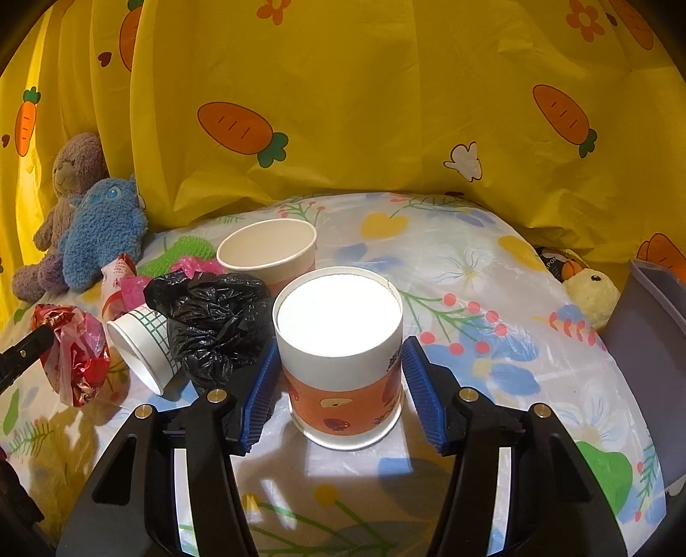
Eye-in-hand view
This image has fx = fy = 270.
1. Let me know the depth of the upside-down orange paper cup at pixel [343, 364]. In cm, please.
8.7
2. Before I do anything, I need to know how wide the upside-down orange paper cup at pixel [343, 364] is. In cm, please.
4.7
